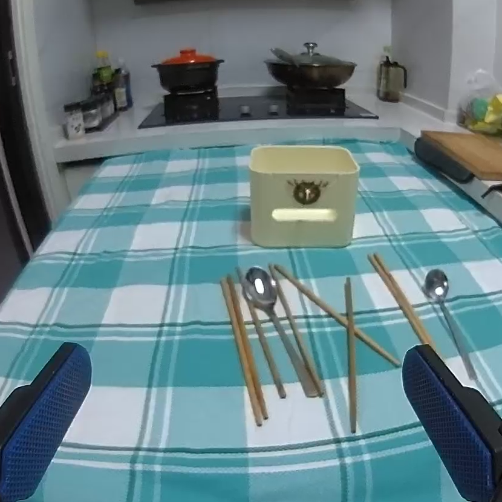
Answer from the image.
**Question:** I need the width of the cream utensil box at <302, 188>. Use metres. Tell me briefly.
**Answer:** Approximately 0.154 m.

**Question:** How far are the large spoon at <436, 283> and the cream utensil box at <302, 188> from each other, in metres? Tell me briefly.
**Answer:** roughly 0.229 m

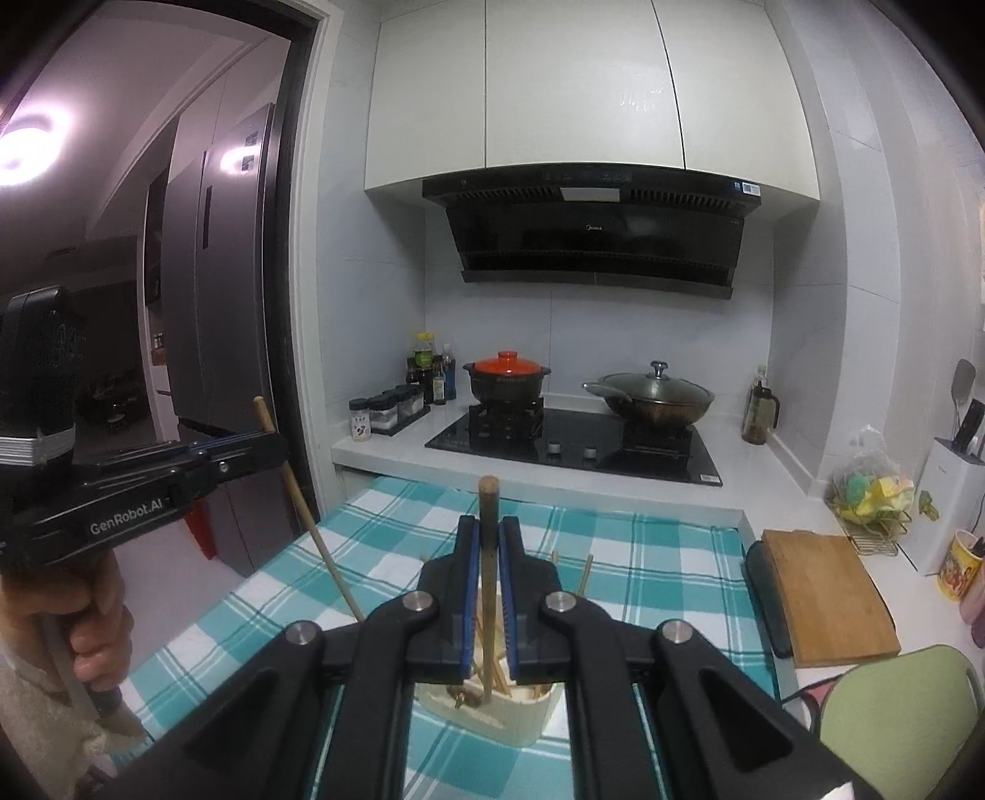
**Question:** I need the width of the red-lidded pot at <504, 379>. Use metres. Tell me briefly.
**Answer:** Approximately 0.201 m.

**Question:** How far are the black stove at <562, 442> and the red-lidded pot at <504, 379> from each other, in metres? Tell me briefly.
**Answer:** roughly 0.229 m

